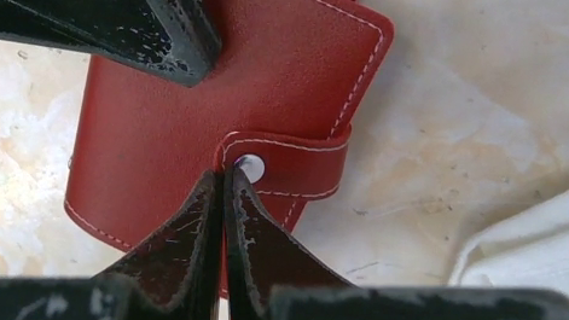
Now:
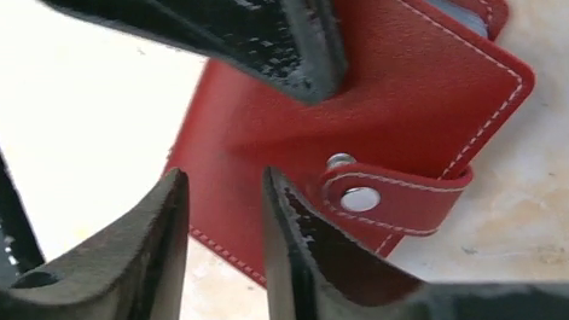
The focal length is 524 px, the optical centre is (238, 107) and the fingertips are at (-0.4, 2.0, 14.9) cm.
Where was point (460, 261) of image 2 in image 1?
[353, 223]
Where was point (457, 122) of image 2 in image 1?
[332, 82]
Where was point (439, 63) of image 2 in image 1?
[306, 28]
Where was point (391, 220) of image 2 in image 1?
[288, 188]
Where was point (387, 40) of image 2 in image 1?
[253, 13]
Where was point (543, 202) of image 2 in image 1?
[418, 157]
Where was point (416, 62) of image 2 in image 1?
[284, 30]
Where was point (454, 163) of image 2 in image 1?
[339, 121]
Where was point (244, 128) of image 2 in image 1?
[133, 121]
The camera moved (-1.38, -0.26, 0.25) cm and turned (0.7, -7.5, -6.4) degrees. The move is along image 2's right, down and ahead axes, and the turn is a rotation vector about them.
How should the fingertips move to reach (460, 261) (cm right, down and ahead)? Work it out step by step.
Match in image 1: (353, 223)
Lens distortion: small
Corrected for the turn = (353, 223) rotated by (-0.7, 7.5, 6.4) degrees = (413, 251)
Disparity in x = 413 - 460 = -47 px
Pixels from centre = 413 - 238 = 175 px
Depth = (focal length × move right - pixels from centre × move ahead) / disparity = (524 × (-1.38) - 175 × 0.25) / (-47) = (-723.12 - 43.75) / (-47) = -766.87 / (-47) = 16.3 cm
Right of the camera = (x - centre x) × depth / focal length = (460 - 238) × 16.3 / 524 = 6.9 cm
Down from the camera = (y - centre y) × depth / focal length = (261 - 107) × 16.3 / 524 = 4.8 cm
From the fingertips = (right, down, depth) - fingertips = (6.9, 4.8, 16.3) - (-0.4, 2.0, 14.9) = (7.3, 2.8, 1.4) cm
Would the fingertips close on that exact spot? no
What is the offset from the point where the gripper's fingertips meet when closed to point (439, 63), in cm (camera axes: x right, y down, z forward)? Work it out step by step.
Match in image 1: (306, 28)
Lens distortion: small
Corrected for the turn = (306, 28) rotated by (-0.7, 7.5, 6.4) degrees = (385, 45)
Disparity in x = 385 - 439 = -54 px
Pixels from centre = 385 - 238 = 147 px
Depth = (focal length × move right - pixels from centre × move ahead) / disparity = (524 × (-1.38) - 147 × 0.25) / (-54) = (-723.12 - 36.75) / (-54) = -759.87 / (-54) = 14.1 cm
Right of the camera = (x - centre x) × depth / focal length = (439 - 238) × 14.1 / 524 = 5.4 cm
Down from the camera = (y - centre y) × depth / focal length = (63 - 107) × 14.1 / 524 = -1.2 cm
From the fingertips = (right, down, depth) - fingertips = (5.4, -1.2, 14.1) - (-0.4, 2.0, 14.9) = (5.8, -3.2, -0.8) cm
Would the fingertips close on that exact spot? no
